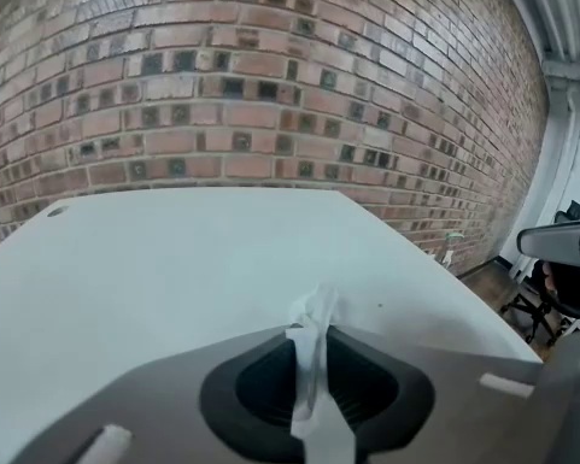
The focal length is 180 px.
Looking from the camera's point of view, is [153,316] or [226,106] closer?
[153,316]

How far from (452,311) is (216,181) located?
503 mm

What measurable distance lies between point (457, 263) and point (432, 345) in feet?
5.134

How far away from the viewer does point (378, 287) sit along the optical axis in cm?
17.5

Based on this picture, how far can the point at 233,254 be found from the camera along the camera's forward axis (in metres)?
0.208

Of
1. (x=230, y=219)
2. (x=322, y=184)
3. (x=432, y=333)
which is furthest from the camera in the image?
(x=322, y=184)

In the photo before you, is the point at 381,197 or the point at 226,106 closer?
the point at 226,106

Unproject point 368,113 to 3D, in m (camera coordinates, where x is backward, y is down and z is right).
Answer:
(-0.430, -0.334, 0.212)

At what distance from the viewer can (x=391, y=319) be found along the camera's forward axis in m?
0.139

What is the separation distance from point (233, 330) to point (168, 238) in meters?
0.169

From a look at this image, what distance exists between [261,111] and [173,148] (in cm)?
21.8

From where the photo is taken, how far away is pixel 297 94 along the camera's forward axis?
374mm

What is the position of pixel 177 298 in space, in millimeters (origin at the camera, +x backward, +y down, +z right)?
(-145, 58, -100)

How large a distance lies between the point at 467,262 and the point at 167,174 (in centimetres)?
204.9

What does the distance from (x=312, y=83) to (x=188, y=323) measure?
509 mm

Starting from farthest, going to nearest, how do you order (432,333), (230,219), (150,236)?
(230,219) → (150,236) → (432,333)

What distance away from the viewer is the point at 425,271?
202 mm

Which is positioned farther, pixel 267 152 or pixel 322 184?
pixel 322 184

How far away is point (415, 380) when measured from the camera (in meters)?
0.042

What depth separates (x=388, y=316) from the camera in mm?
142

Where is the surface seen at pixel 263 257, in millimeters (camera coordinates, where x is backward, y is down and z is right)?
(-208, 29, -31)

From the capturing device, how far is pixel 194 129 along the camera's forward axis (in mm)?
361

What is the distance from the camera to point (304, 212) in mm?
336
